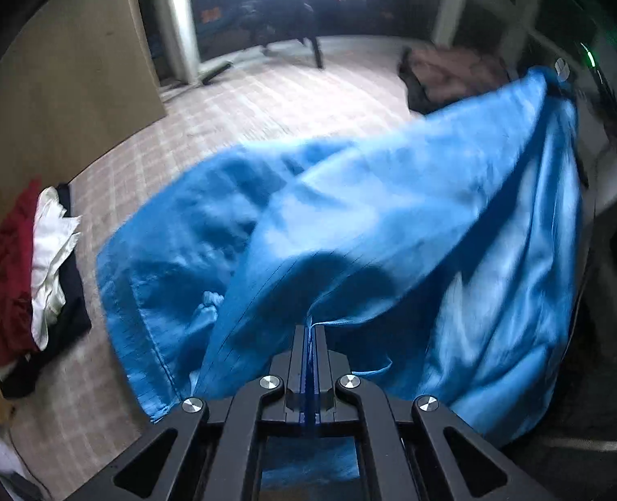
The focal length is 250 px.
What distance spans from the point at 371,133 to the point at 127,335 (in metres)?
0.362

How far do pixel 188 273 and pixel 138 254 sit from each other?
4.3cm

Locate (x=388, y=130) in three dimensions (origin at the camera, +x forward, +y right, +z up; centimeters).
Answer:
(32.7, 11.8, 18.1)

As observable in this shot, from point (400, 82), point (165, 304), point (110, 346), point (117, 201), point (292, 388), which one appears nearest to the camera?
point (292, 388)

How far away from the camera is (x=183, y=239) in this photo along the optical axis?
16.2 cm

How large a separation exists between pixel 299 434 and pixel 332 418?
0.038ft

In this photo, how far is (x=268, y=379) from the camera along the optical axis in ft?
0.239

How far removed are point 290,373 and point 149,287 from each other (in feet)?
0.408

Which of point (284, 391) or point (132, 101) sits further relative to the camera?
point (132, 101)

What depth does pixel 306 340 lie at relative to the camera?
9.9 centimetres

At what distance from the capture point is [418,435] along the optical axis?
52 millimetres

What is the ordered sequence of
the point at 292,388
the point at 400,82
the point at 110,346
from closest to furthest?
the point at 292,388 < the point at 110,346 < the point at 400,82

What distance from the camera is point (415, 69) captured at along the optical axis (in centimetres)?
36.1

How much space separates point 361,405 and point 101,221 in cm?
36.6

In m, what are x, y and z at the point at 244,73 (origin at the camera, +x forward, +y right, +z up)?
(0.420, -0.135, 0.380)

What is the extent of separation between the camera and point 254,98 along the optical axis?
0.363m

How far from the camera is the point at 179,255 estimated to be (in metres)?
0.155

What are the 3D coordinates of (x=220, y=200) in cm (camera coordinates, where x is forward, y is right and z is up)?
(17.9, -6.7, 3.9)

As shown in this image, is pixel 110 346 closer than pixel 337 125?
Yes

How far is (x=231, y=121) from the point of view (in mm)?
331

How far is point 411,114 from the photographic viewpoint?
13.95 inches

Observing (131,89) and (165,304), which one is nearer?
(165,304)

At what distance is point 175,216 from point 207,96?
349mm
